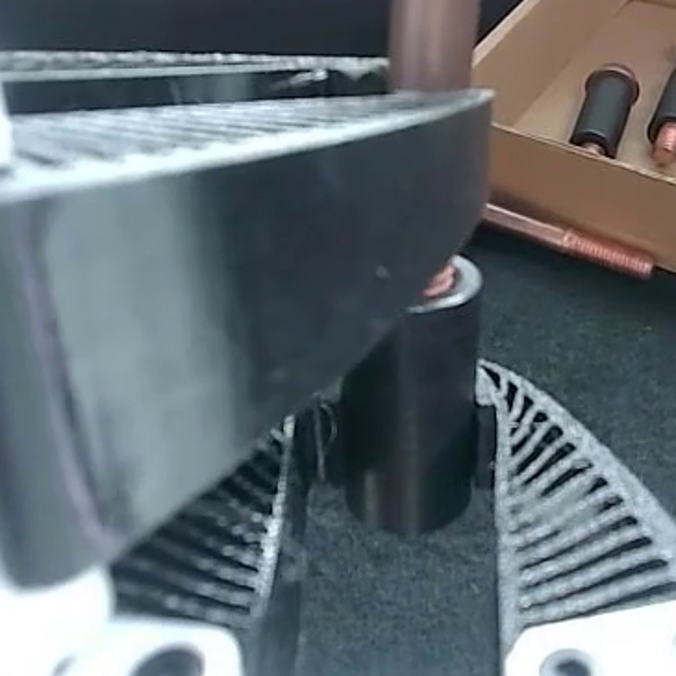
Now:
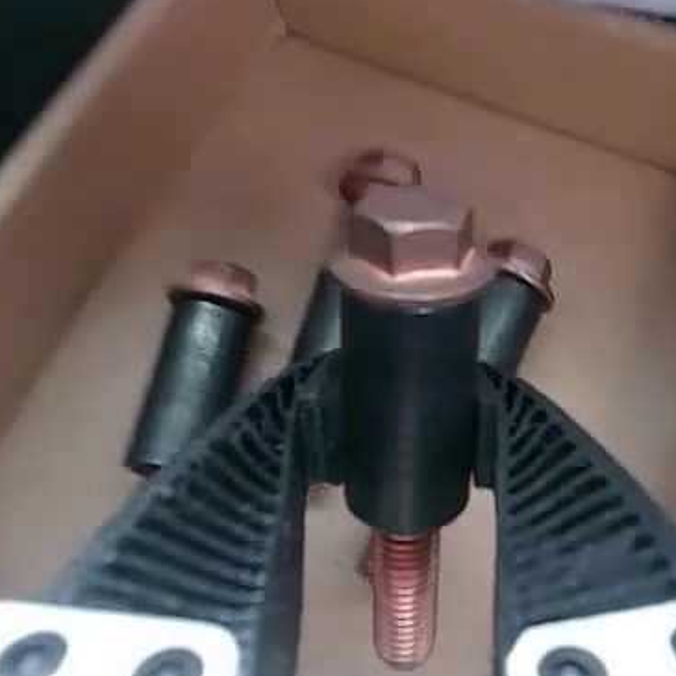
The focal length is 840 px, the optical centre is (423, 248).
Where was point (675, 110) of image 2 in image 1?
out of view
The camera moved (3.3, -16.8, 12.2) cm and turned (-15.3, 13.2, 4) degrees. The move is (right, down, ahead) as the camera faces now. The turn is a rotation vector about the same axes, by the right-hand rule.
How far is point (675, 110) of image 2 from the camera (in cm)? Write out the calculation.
Match in image 1: out of view, so can't triangulate
Depth ≈ 21.6 cm
